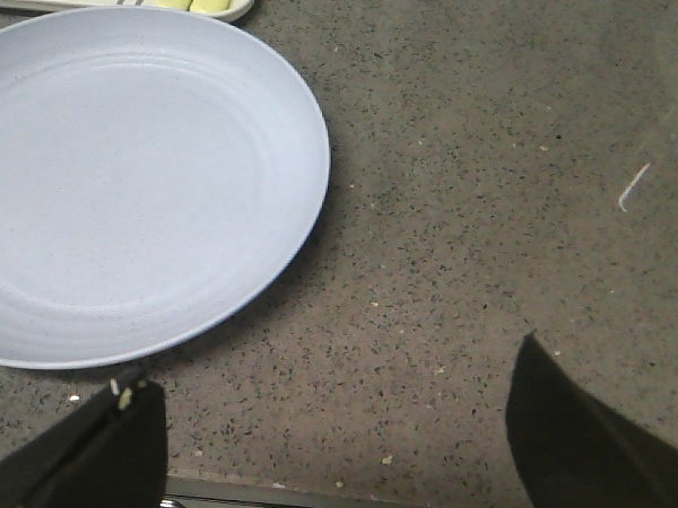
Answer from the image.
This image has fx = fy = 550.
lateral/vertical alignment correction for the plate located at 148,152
10.1 cm left / 1.4 cm up
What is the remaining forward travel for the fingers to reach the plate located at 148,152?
Approx. 21.3 cm
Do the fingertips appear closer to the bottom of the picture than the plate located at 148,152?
Yes
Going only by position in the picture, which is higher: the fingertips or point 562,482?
The fingertips
